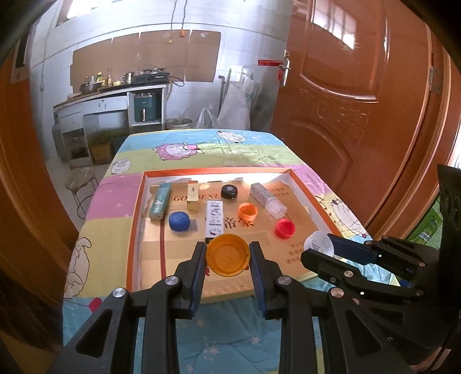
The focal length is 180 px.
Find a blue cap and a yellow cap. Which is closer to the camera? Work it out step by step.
Blue cap: pixel (180, 221), depth ≈ 23.6 cm
Yellow cap: pixel (228, 252), depth ≈ 11.9 cm
Comparison: 11.9 < 23.6
Closer to the camera: yellow cap
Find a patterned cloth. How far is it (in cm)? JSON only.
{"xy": [228, 337], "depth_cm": 14.8}
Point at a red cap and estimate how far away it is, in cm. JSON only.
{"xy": [285, 227], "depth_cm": 26.4}
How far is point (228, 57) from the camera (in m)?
1.523
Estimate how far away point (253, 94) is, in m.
1.360
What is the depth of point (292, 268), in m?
0.221
